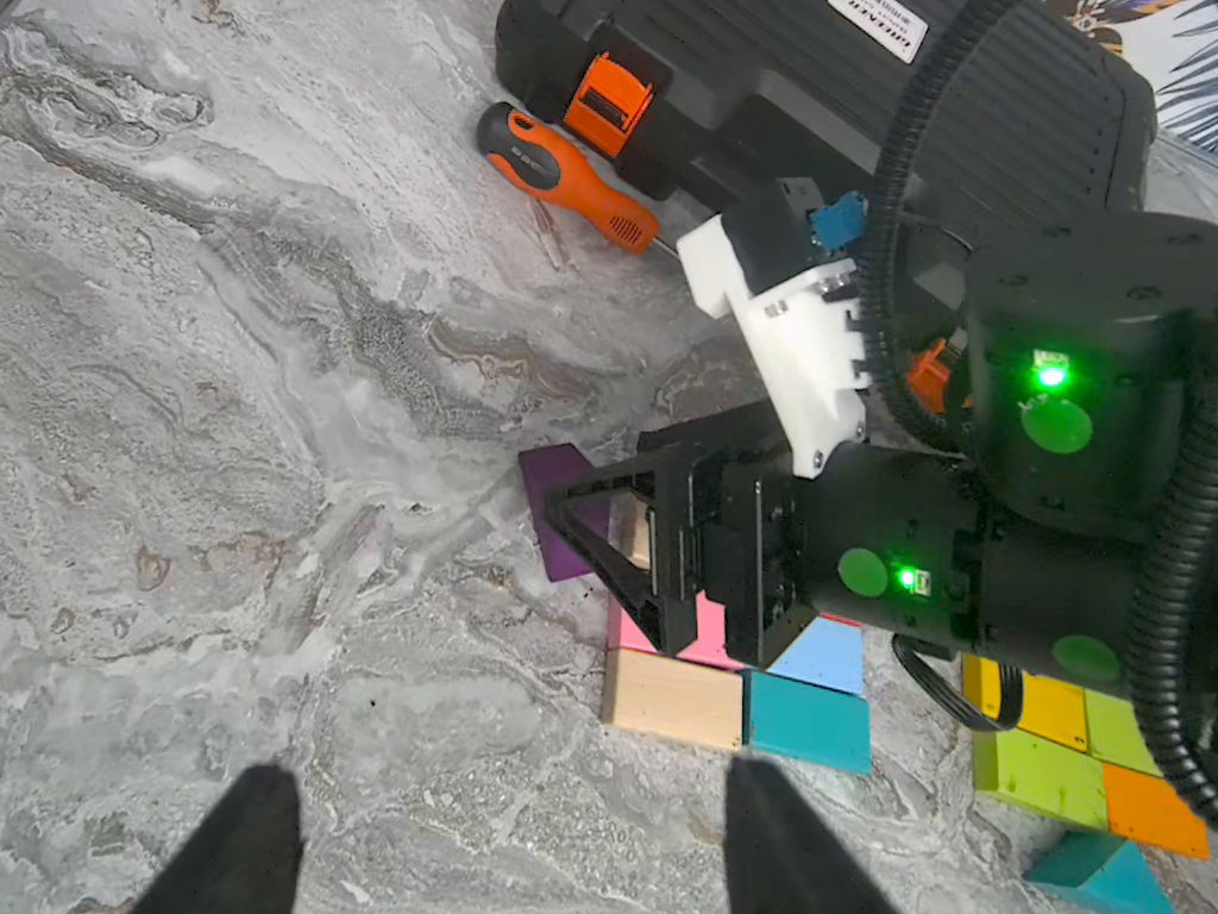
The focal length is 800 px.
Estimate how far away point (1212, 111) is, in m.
0.66
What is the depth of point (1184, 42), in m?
0.62
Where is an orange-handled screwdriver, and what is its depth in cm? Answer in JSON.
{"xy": [528, 150], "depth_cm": 41.8}
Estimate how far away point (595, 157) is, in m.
0.47
